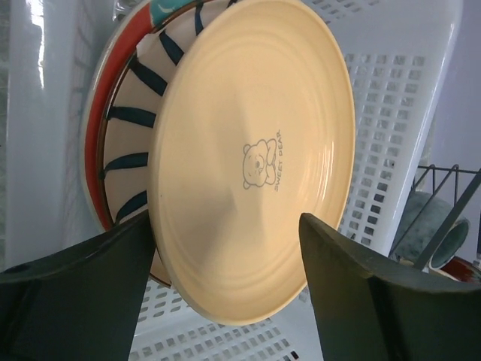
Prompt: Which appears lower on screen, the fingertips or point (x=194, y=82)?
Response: The fingertips are lower in the image.

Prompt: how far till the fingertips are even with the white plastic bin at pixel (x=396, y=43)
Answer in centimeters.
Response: Estimated 15.4 cm.

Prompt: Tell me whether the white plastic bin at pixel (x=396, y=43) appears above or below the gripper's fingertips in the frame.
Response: The white plastic bin at pixel (x=396, y=43) appears above the gripper's fingertips in the frame.

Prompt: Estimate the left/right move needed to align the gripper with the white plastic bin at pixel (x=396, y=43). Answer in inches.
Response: That's 5.1 in to the right.

